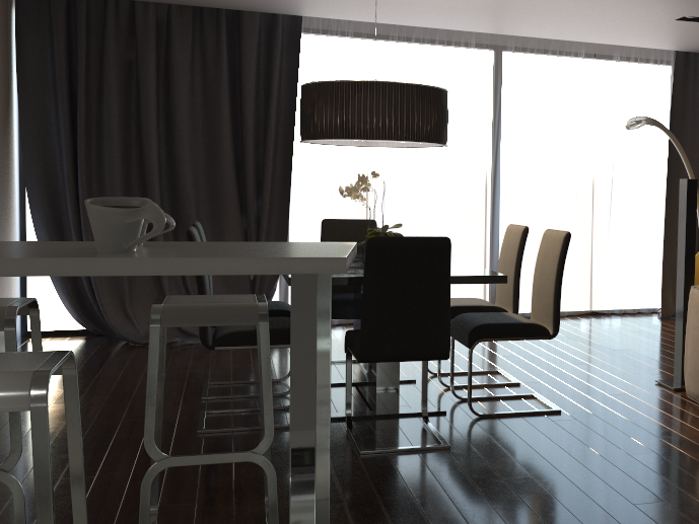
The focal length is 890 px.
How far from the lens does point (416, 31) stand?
25.2ft

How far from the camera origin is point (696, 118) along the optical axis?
7.97m

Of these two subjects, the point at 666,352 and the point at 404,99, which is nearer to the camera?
the point at 404,99

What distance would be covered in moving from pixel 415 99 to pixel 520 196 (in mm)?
3698

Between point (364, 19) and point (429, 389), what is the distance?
3234 mm

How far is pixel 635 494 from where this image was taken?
3355mm

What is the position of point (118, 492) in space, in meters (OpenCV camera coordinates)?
(-0.86, 0.87, 3.61)

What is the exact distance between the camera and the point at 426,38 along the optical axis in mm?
7746

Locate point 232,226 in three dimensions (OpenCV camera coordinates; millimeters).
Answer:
(-904, -284, 7349)

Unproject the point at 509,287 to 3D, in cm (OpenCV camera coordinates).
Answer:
(97, 16, 537)

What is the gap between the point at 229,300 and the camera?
2.97 meters

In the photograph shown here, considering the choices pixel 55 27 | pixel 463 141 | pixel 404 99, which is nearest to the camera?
pixel 404 99

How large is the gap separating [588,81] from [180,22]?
3.64 m

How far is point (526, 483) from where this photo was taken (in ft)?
11.6

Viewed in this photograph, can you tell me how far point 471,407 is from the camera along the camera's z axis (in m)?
4.57

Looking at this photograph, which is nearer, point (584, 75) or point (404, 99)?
point (404, 99)

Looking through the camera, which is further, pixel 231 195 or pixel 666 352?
pixel 231 195

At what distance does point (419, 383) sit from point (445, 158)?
9.88ft

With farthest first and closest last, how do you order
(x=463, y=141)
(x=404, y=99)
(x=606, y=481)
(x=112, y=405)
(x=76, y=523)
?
(x=463, y=141) > (x=112, y=405) > (x=404, y=99) > (x=606, y=481) > (x=76, y=523)

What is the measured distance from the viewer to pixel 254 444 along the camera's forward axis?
13.8 ft

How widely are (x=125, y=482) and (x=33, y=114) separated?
4.10 m

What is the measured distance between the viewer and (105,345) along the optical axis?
6907 millimetres

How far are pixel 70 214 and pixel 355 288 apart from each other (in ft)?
8.87
